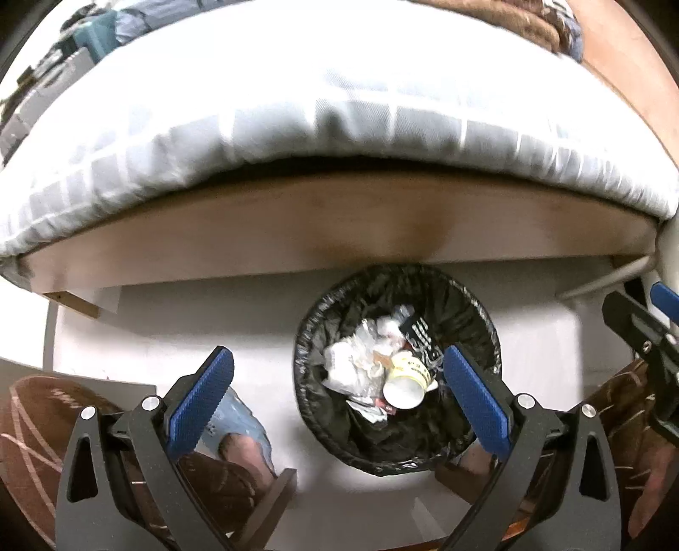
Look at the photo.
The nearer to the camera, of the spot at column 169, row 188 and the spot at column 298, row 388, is the spot at column 169, row 188.
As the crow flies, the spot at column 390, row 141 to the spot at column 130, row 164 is 18.4 cm.
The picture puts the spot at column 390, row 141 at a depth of 14.2 cm.
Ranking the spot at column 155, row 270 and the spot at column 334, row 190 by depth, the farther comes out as the spot at column 155, row 270.
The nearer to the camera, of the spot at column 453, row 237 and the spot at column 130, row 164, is the spot at column 130, row 164.
